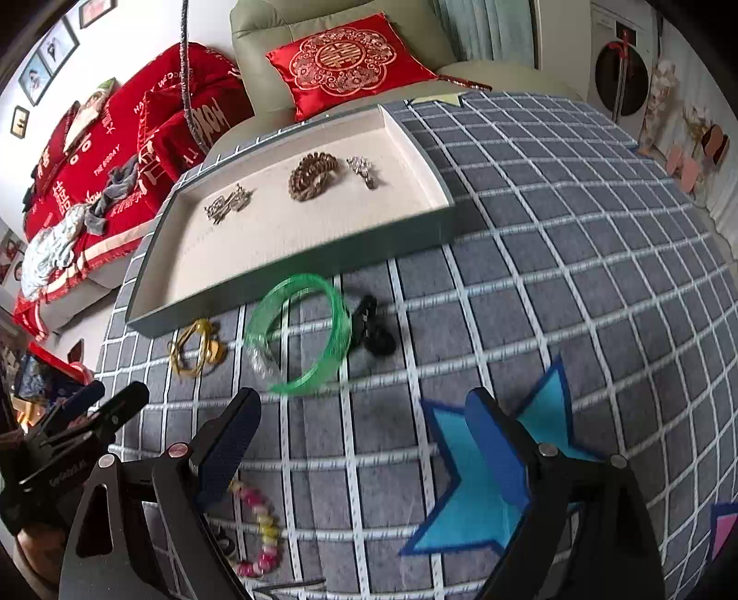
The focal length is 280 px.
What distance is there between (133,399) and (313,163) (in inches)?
10.16

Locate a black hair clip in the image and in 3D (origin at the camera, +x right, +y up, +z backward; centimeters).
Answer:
[374,330], at (0.7, -0.9, -15.7)

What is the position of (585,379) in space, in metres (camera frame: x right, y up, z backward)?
(0.129, -0.037, -0.123)

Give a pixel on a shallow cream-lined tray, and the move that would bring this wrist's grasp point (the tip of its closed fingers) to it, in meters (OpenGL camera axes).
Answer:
(294, 267), offset (-0.044, 0.067, -0.051)

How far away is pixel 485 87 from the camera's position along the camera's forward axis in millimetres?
468

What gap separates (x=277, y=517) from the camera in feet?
0.425

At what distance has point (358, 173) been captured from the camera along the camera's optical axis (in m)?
0.244

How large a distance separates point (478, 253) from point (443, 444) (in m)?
0.124

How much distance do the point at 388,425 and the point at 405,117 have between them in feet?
1.155

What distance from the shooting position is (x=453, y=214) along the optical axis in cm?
16.3

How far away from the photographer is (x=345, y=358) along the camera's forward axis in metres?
0.168

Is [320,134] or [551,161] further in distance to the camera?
[320,134]

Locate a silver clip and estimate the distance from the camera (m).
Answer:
(362,169), 0.246 m

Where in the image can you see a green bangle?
(300, 339)

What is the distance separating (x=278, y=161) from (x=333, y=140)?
72 mm

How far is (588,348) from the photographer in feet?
0.426

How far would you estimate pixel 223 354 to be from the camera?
19.3cm

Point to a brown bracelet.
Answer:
(314, 176)

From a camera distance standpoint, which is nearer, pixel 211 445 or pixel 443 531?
pixel 211 445

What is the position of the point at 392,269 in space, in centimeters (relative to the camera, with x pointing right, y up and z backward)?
(2.1, 3.1, -19.0)

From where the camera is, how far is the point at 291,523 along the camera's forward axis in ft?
0.415

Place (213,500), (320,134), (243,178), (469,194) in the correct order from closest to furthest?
1. (213,500)
2. (469,194)
3. (320,134)
4. (243,178)

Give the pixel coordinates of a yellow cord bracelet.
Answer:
(196,346)
